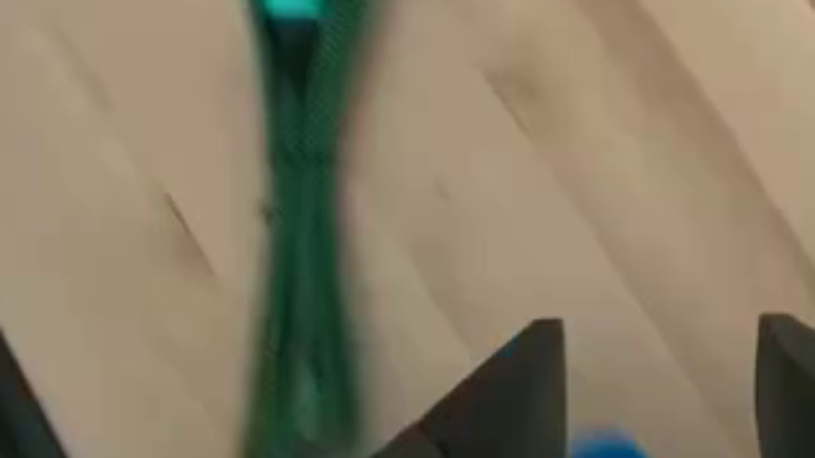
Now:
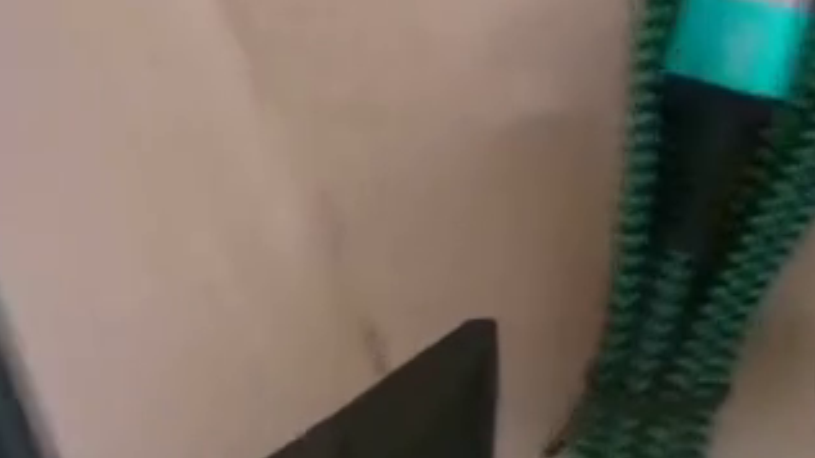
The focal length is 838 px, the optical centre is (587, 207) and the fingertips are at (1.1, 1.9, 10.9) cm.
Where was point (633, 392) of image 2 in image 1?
[291, 156]
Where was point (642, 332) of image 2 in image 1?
[284, 127]
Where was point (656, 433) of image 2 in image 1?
[308, 175]
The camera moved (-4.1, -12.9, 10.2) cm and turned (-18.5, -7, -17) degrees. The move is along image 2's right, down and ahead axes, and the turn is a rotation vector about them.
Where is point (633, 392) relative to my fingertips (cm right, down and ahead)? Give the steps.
Match in image 1: (291, 156)
Lens distortion: small
Corrected for the turn = (291, 156) rotated by (18.5, 7, 17) degrees = (451, -198)
Disparity in y = -198 - 392 = -590 px
Pixels from centre = -198 - 207 = -405 px
Depth = (focal length * move down - pixels from centre * move ahead) / disparity = (838 * (-12.9) - (-405) * 10.2) / (-590) = (-10810.2 - (-4131)) / (-590) = -6679.2 / (-590) = 11.3 cm
Right of the camera = (x - centre x) * depth / focal length = (633 - 587) * 11.3 / 838 = 0.6 cm
Down from the camera = (y - centre y) * depth / focal length = (392 - 207) * 11.3 / 838 = 2.5 cm
Offset = (right, down, depth) - fingertips = (0.6, 2.5, 11.3) - (1.1, 1.9, 10.9) = (-0.5, 0.6, 0.4) cm
Would closing now pinch that exact spot? yes
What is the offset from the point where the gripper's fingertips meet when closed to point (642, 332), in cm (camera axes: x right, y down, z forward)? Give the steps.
Match in image 1: (284, 127)
Lens distortion: small
Corrected for the turn = (284, 127) rotated by (18.5, 7, 17) degrees = (450, -233)
Disparity in y = -233 - 332 = -565 px
Pixels from centre = -233 - 207 = -440 px
Depth = (focal length * move down - pixels from centre * move ahead) / disparity = (838 * (-12.9) - (-440) * 10.2) / (-565) = (-10810.2 - (-4488)) / (-565) = -6322.2 / (-565) = 11.2 cm
Right of the camera = (x - centre x) * depth / focal length = (642 - 587) * 11.2 / 838 = 0.7 cm
Down from the camera = (y - centre y) * depth / focal length = (332 - 207) * 11.2 / 838 = 1.7 cm
Offset = (right, down, depth) - fingertips = (0.7, 1.7, 11.2) - (1.1, 1.9, 10.9) = (-0.4, -0.2, 0.3) cm
Would closing now pinch that exact spot? yes
